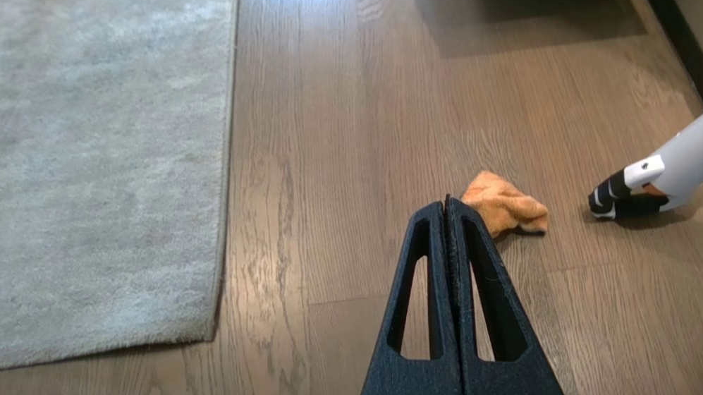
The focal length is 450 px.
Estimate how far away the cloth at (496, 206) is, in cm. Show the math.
Physical span ≈ 13.4 cm
Opposite edges: (466, 187), (535, 232)
Span in pixels = sqrt((535 - 466)^2 + (232 - 187)^2) = 82 px
Depth = focal length * physical span / span in pixels = 450 * 13.4 / 82 = 73.5 cm
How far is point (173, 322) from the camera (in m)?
0.69
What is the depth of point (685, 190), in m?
0.67
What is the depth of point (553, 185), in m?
0.79
